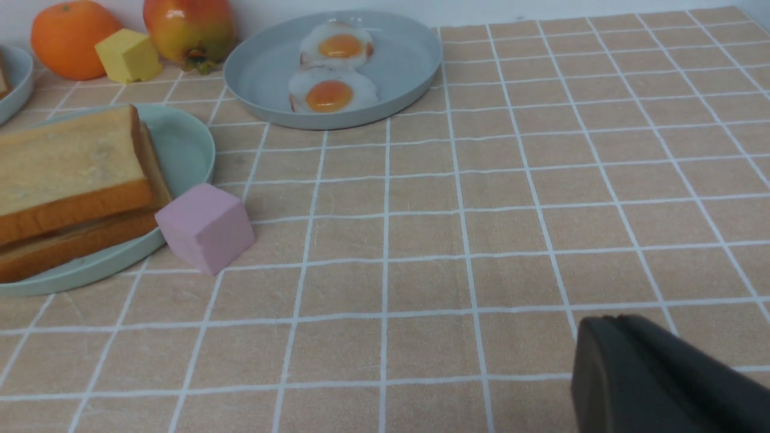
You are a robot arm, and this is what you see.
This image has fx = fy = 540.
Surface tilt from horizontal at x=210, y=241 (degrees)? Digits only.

89

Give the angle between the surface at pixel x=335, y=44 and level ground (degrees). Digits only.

9

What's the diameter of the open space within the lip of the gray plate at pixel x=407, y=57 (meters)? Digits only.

0.179

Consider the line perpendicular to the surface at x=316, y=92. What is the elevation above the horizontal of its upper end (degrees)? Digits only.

75

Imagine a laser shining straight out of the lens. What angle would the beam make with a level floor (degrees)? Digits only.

42

